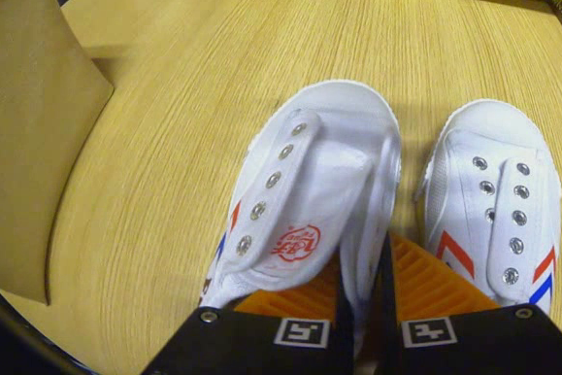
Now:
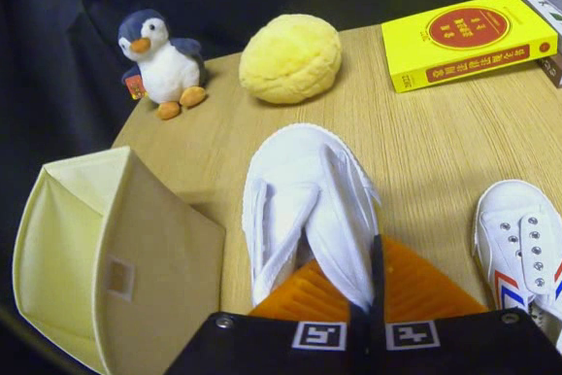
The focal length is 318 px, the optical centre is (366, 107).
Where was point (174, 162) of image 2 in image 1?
[108, 18]
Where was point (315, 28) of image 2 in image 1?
out of view
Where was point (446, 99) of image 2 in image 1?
[435, 5]
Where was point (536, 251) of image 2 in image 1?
[518, 218]
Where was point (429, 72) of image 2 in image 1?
out of view
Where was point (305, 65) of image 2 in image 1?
out of view
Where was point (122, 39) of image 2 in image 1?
out of view
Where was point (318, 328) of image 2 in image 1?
on the gripper
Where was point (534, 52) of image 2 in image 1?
out of view
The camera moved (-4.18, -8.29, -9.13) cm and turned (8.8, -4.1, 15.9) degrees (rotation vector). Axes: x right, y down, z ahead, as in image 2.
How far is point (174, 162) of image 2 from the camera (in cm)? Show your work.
Match in image 1: (108, 18)
Lens distortion: too large to triangulate
Depth ~ 43.4 cm
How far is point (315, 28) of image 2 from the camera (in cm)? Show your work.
Match in image 1: out of view, so can't triangulate
Depth ~ 45.5 cm
